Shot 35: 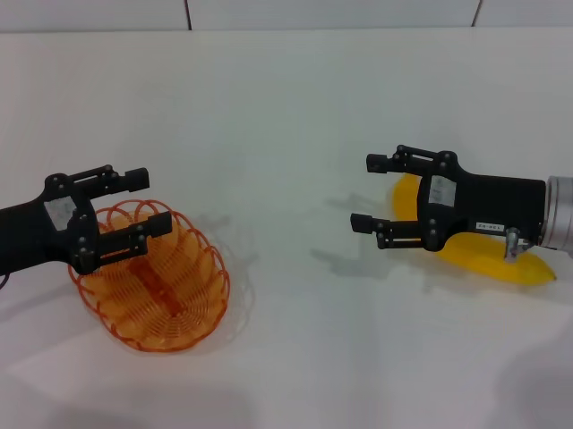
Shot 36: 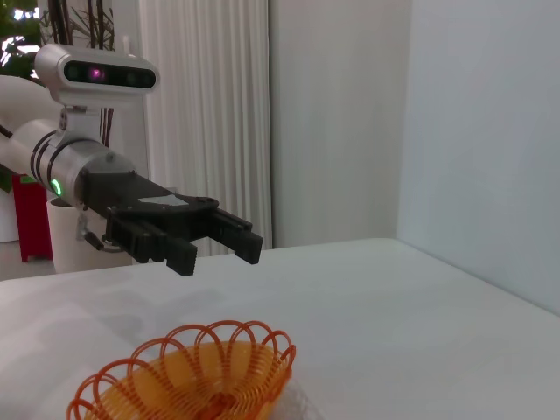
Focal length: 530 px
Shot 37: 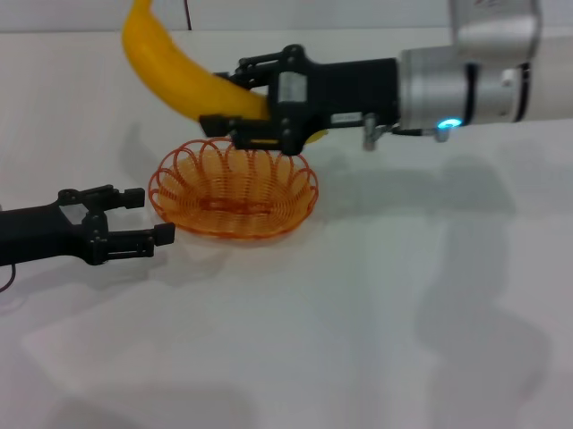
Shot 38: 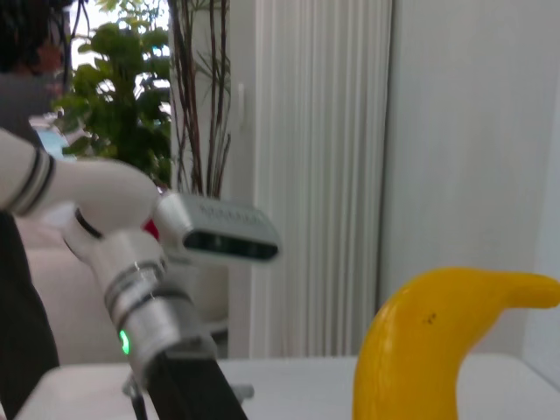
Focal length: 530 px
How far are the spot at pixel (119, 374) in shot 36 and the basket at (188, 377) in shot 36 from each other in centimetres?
Approx. 8.9cm.
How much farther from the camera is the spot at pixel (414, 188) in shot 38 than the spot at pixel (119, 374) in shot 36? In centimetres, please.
92.4cm.
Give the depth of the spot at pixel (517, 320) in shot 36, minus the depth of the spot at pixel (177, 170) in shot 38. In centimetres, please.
-176.4cm.
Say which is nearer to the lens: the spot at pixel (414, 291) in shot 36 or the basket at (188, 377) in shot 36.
The basket at (188, 377) in shot 36.
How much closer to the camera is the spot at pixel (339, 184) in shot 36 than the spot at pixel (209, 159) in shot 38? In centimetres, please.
87.9cm.
